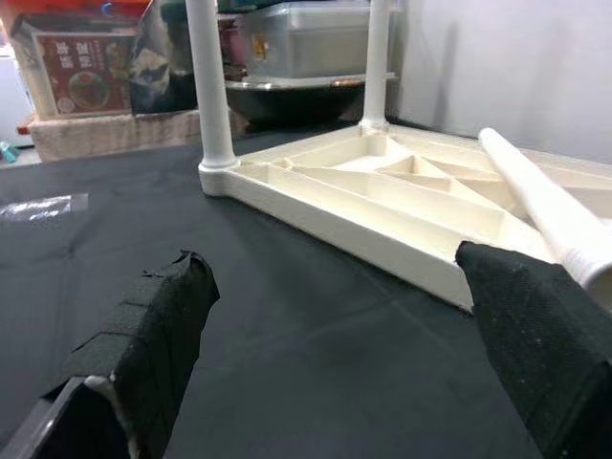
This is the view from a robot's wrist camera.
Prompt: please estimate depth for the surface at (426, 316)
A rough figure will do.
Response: 29 cm

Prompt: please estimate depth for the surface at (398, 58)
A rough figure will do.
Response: 86 cm

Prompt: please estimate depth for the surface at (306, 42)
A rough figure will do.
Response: 76 cm

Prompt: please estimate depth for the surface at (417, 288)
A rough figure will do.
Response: 32 cm

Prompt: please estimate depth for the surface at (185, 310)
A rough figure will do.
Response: 8 cm

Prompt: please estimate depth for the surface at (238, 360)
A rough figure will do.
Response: 25 cm

